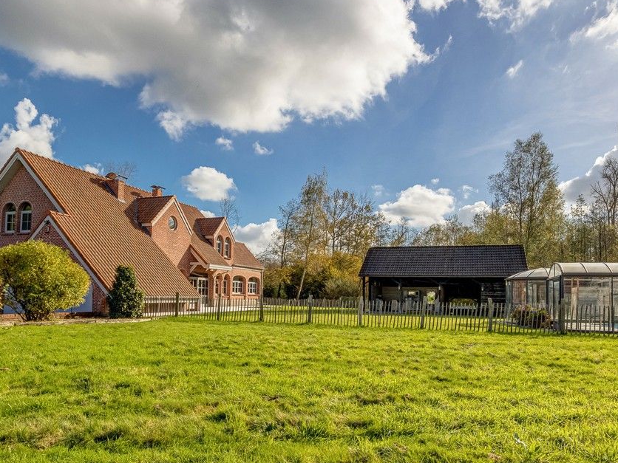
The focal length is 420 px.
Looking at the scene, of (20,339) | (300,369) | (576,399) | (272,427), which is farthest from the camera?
(20,339)

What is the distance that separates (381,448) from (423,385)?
2.60m

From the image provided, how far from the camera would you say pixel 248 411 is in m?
4.96

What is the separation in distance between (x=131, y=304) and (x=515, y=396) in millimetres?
16339

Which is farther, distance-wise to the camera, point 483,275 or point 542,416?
point 483,275

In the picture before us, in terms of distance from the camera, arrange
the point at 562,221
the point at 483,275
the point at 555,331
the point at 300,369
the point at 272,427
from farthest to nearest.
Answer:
the point at 562,221, the point at 483,275, the point at 555,331, the point at 300,369, the point at 272,427

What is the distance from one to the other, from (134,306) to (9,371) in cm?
1143

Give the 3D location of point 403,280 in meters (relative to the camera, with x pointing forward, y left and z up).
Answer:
(31.03, -7.23, -3.91)

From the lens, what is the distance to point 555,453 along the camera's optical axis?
375 cm

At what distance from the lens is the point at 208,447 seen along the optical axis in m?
3.91

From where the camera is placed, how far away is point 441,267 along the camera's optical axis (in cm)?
3006

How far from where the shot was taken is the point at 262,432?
4.35m

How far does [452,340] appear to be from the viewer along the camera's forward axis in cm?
1183

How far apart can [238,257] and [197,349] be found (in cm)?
2756

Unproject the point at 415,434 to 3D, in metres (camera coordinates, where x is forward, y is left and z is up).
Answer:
(4.28, -1.17, -2.24)

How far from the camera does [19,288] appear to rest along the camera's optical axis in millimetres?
15530

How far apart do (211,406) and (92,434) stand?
1.41m

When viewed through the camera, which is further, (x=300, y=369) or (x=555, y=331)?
(x=555, y=331)

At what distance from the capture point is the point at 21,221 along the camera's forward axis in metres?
21.1

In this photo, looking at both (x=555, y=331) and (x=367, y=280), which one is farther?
(x=367, y=280)

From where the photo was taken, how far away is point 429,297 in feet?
81.8

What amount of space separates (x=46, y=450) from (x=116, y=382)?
241cm

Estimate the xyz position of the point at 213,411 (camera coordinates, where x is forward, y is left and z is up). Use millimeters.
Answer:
(4928, 1172, -2253)
